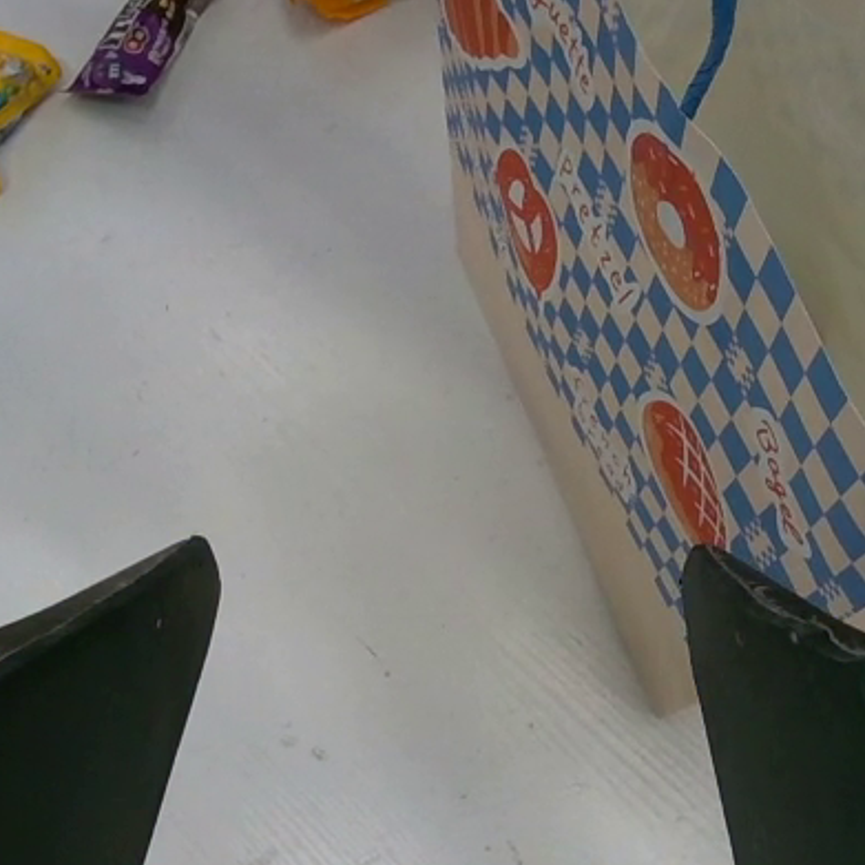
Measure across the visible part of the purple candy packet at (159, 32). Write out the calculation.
Physical span ~ 4.3 cm
Opposite edges: (121, 9), (181, 46)
Apparent span = sqrt((181 - 121)**2 + (46 - 9)**2) = 70 px
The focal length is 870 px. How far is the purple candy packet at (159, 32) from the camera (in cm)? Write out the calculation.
Distance = focal length * physical span / apparent span = 870 * 4.3 / 70 = 53.4 cm
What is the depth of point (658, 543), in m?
0.304
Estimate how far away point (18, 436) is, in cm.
47.8
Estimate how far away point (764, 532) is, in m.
0.222
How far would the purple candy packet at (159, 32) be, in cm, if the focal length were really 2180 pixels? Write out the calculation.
Distance = focal length * physical span / apparent span = 2180 * 4.3 / 70 = 133.9 cm
